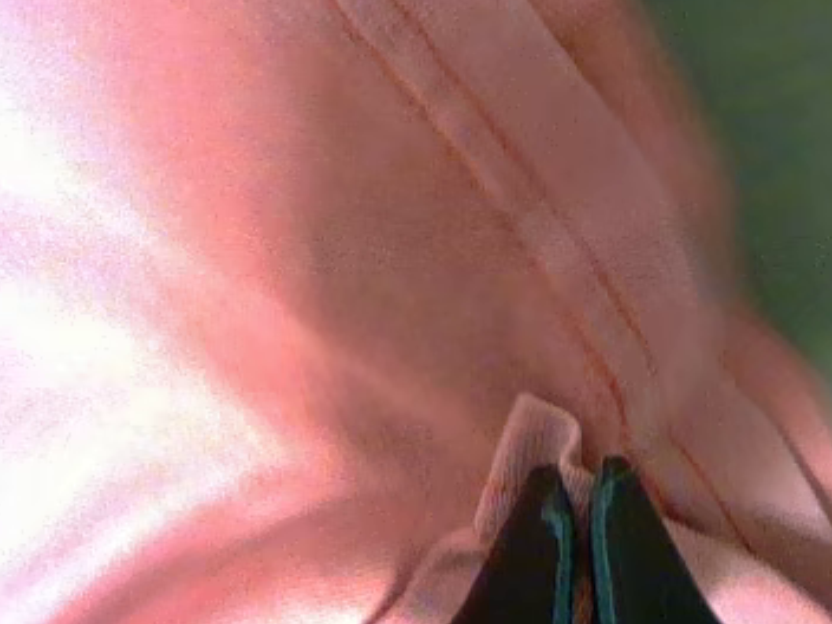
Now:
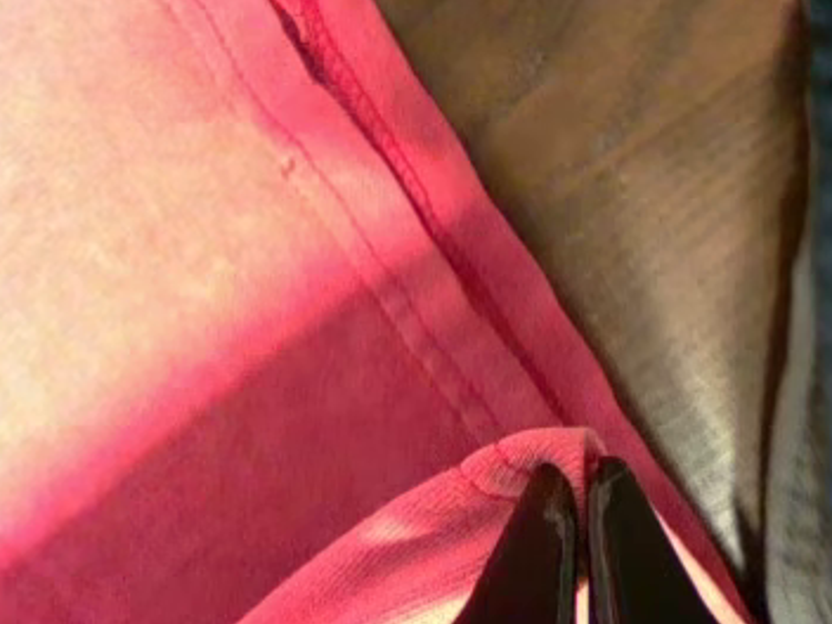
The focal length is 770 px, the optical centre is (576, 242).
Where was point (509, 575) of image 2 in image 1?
on the gripper
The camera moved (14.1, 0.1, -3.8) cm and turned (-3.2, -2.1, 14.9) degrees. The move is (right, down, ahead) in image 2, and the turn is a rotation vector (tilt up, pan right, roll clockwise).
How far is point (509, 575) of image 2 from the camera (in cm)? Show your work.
Same point in image 1: it moves with the camera, so can't triangulate
Estimated depth ≈ 6.6 cm
